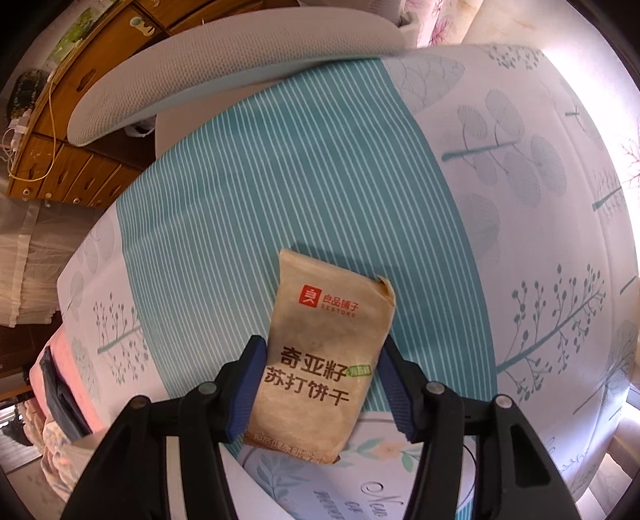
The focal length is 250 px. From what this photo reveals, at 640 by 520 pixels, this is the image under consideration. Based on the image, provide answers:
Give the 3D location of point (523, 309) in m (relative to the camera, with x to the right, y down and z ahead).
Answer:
(0.126, 0.028, 0.112)

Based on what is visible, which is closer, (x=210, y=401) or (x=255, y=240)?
(x=210, y=401)

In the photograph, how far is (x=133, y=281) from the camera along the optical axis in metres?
0.157

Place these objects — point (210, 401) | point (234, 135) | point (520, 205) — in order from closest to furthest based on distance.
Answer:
point (210, 401), point (520, 205), point (234, 135)

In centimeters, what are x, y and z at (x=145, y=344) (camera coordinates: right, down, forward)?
(-14.2, 6.6, 15.5)

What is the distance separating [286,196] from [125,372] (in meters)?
0.220

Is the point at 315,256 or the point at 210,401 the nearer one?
the point at 210,401

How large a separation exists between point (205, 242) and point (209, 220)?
0.014 metres

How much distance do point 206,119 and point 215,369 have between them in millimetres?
184

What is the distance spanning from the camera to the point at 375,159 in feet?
0.421

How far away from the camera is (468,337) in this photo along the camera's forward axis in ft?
0.389

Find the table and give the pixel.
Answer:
(279, 179)

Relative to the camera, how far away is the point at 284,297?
12.0cm

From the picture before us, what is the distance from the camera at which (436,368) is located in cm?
12.1

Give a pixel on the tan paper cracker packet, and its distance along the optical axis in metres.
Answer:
(323, 360), 0.117 metres

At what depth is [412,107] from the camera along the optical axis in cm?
12.5

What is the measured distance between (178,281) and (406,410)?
0.501ft

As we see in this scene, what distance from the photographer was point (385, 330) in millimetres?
113

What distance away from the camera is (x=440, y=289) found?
122 mm
